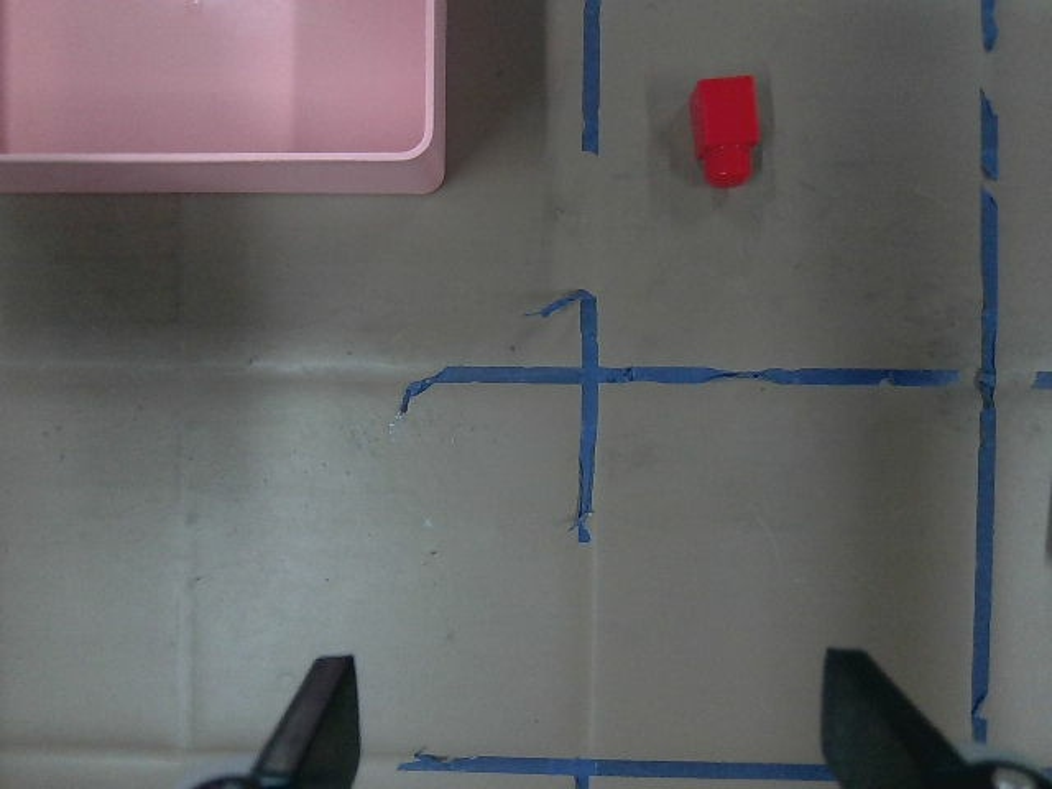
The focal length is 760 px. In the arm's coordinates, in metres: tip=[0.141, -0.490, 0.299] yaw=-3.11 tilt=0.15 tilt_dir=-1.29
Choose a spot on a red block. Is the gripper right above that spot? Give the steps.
Red block: pixel (725, 130)
Where the gripper would land: (570, 514)
Error right in the image ≈ 0.092 m
Error up in the image ≈ 0.219 m
Image right, in the arm's axes = (cos(yaw), sin(yaw)) = (cos(-3.11), sin(-3.11)) = (-1.000, -0.032)
Image up, in the arm's axes = (-sin(yaw), cos(yaw)) = (0.032, -1.000)
Move = error right · image right + error up · image up = 0.092 · (-1.000, -0.032) + 0.219 · (0.032, -1.000) = (-0.085, -0.222) m
Goal = tip + move = (0.141, -0.490) + (-0.085, -0.222) = (0.056, -0.712) m
Length of the move = √((-0.085)² + (-0.222)²) = 0.238 m
Lined up (within 0.02 m)? 0.238 ≥ 0.02, so no
